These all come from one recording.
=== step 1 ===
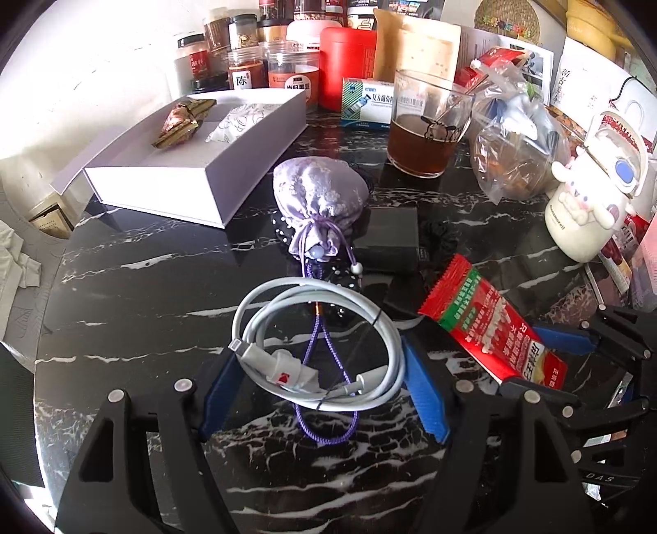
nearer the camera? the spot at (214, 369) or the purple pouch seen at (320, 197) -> spot at (214, 369)
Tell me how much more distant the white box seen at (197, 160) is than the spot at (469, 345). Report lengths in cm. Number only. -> 15.1
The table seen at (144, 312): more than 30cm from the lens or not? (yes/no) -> No
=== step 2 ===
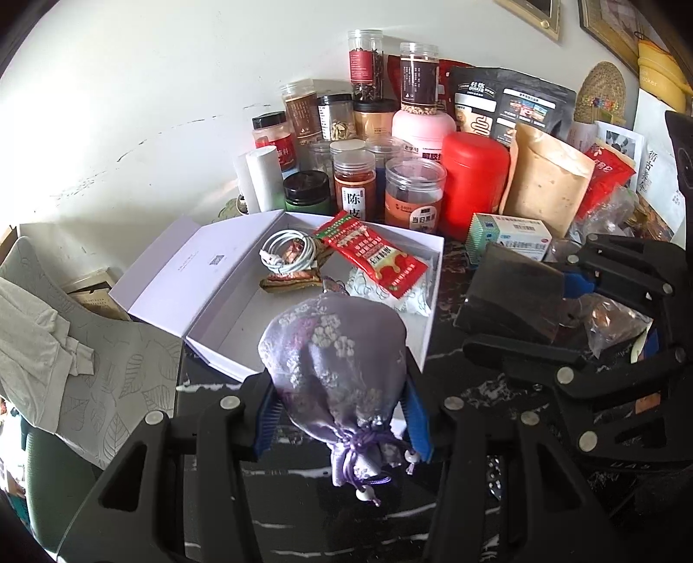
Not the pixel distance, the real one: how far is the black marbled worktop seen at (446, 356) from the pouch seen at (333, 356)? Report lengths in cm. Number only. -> 22.4
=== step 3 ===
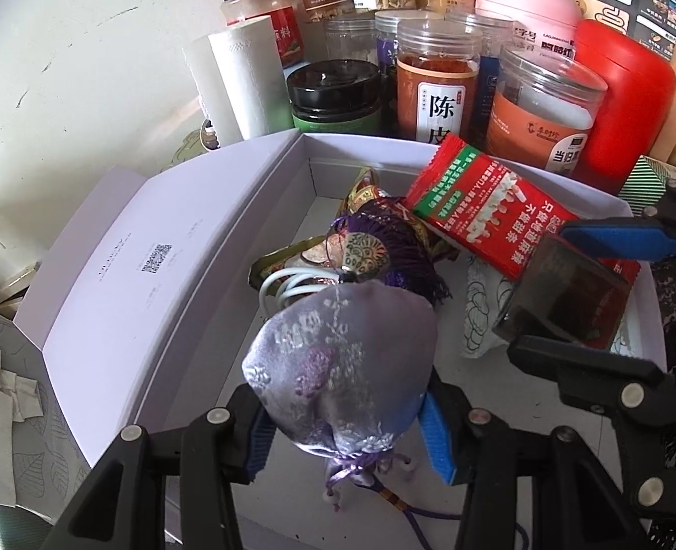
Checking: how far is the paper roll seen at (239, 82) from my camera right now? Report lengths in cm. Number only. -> 19.0
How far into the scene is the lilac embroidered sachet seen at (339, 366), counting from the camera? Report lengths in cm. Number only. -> 8.3
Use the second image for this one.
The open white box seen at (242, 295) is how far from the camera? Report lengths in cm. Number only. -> 31.8
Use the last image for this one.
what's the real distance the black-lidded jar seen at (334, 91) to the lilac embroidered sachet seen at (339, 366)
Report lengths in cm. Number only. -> 18.4
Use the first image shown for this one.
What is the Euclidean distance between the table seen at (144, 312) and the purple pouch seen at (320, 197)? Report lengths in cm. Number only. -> 15.6
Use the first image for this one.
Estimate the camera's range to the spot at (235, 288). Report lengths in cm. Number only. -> 17.2
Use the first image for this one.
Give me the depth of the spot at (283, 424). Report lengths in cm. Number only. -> 12.1
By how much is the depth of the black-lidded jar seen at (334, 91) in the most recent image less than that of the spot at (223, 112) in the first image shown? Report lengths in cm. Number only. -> 15.3
